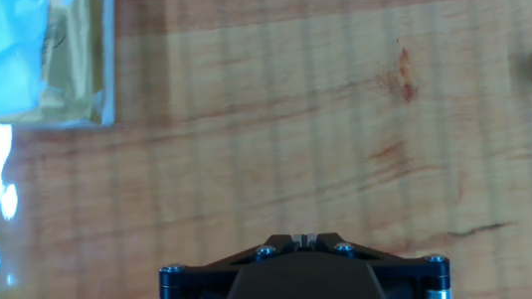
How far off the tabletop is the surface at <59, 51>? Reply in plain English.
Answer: Measured up from the tabletop, the surface at <59, 51> is at 5.3 centimetres.
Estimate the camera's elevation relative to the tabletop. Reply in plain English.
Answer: The lens's height over the tabletop is 42.5 centimetres.
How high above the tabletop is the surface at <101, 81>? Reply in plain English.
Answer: Relative to the tabletop, the height of the surface at <101, 81> is 3.7 centimetres.
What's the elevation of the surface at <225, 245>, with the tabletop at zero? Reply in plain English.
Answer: Measured up from the tabletop, the surface at <225, 245> is at 0.0 centimetres.
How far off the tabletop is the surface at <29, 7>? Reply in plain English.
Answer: Relative to the tabletop, the height of the surface at <29, 7> is 5.2 centimetres.
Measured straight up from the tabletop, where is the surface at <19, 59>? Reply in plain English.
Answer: Relative to the tabletop, the height of the surface at <19, 59> is 5.6 centimetres.
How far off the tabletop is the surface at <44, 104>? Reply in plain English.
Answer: Measured up from the tabletop, the surface at <44, 104> is at 5.6 centimetres.
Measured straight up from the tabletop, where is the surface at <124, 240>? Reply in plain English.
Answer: The surface at <124, 240> is 0.0 centimetres above the tabletop.
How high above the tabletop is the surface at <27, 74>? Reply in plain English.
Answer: Measured up from the tabletop, the surface at <27, 74> is at 5.6 centimetres.
